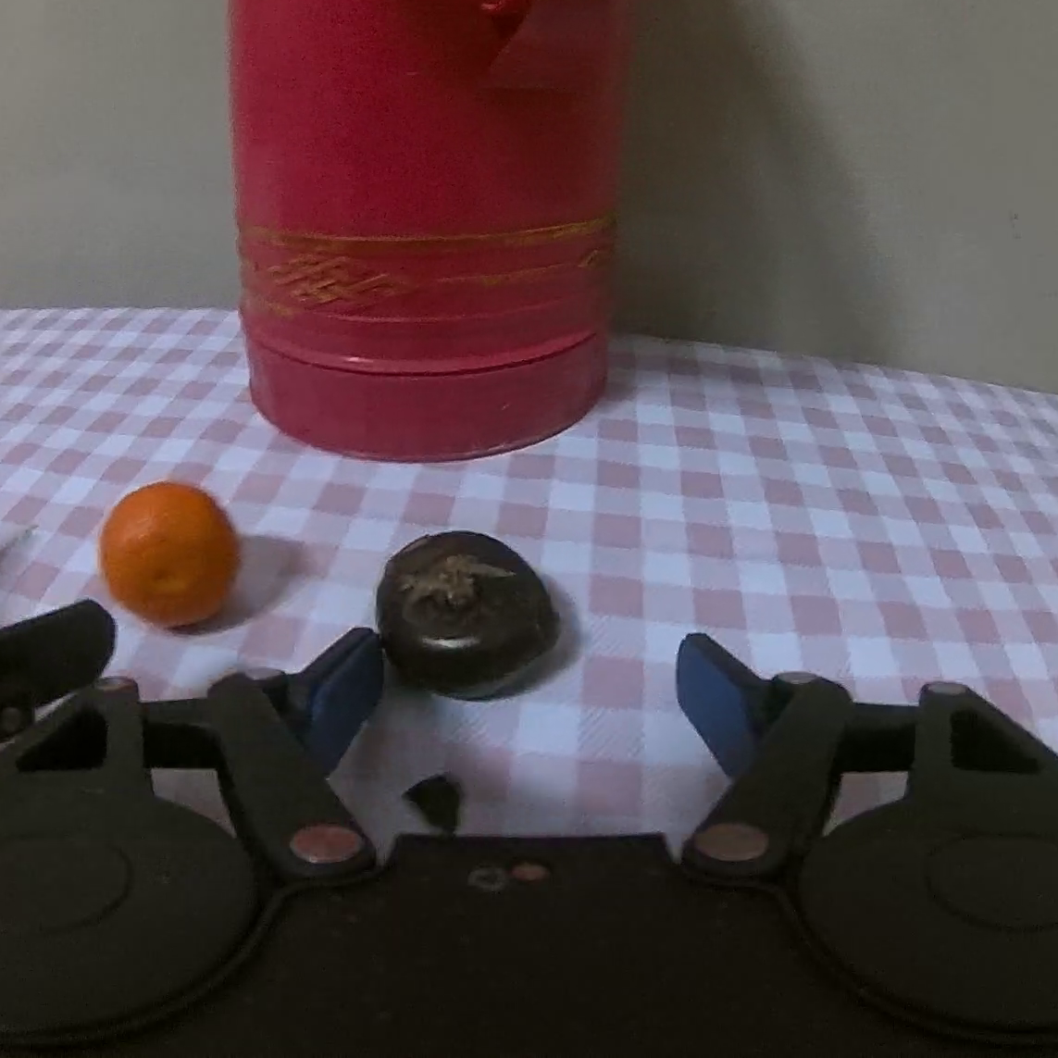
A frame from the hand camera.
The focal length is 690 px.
The physical width of the dark round fruit seen at (467, 616) comes out to 1.5 inches.
As for the small dark crumb seen at (437, 796) and the pink-and-white checked cloth seen at (884, 533), the farther away is the pink-and-white checked cloth.
